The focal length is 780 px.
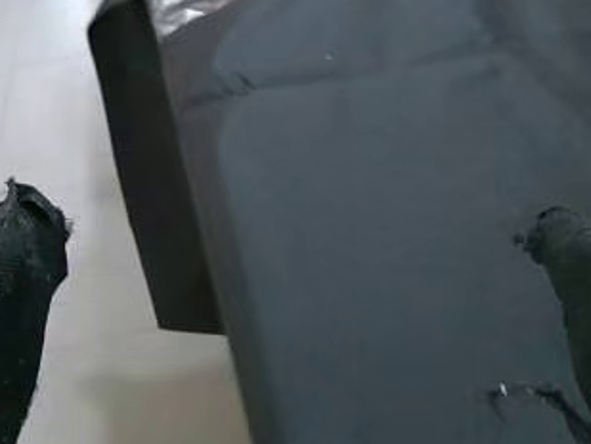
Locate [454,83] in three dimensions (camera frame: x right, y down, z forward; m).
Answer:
(0.069, -0.061, 0.339)

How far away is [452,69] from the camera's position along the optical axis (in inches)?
13.72

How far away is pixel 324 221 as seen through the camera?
0.270 meters

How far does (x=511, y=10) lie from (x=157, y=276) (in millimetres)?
617

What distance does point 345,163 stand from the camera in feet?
0.971

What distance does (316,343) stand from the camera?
22.8cm

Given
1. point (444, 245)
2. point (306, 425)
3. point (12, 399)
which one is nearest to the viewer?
point (12, 399)

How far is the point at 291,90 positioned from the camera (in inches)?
13.53

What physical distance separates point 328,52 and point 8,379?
12.08 inches

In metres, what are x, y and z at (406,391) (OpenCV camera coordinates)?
(0.029, 0.044, 0.212)

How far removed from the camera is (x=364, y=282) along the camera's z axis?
0.805 feet

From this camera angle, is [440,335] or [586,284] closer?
[586,284]

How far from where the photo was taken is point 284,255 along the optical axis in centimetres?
25.8

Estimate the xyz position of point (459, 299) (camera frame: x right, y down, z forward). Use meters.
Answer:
(0.048, 0.022, 0.237)

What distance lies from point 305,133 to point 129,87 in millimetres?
472

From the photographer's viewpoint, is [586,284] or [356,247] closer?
[586,284]

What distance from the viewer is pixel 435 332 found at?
0.228 meters

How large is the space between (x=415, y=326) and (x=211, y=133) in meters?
0.135

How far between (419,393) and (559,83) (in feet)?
0.588

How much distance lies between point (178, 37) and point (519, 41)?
172mm

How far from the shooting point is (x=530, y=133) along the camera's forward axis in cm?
30.5

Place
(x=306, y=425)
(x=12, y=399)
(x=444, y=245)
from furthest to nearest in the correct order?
(x=444, y=245) > (x=306, y=425) > (x=12, y=399)
